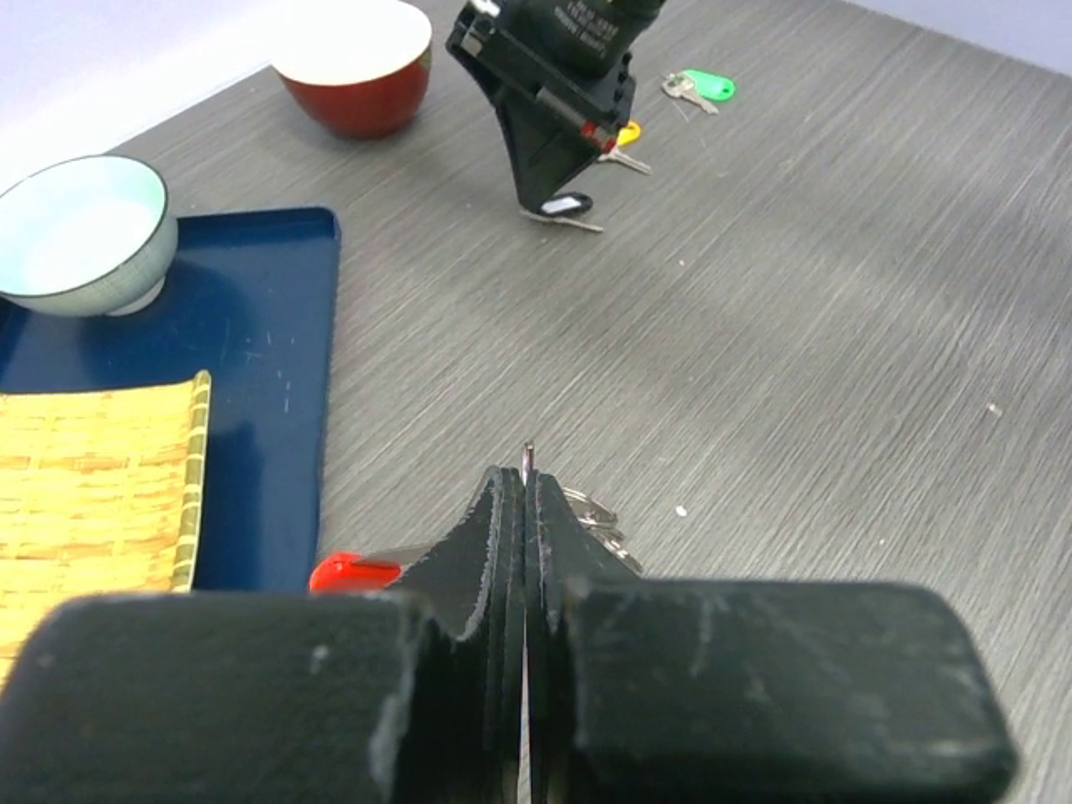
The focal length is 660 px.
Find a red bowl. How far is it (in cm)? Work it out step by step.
Position in the image: (352, 59)
Endpoints: (275, 69), (429, 69)
Span in the image = 429 - 275 = 154 px
Real span ≈ 10.7 cm
Distance from the camera = focal length × real span / span in the image = 660 × 10.7 / 154 = 45.9 cm
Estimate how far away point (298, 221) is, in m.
0.45
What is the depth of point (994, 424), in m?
0.35
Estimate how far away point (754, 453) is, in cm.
34.3
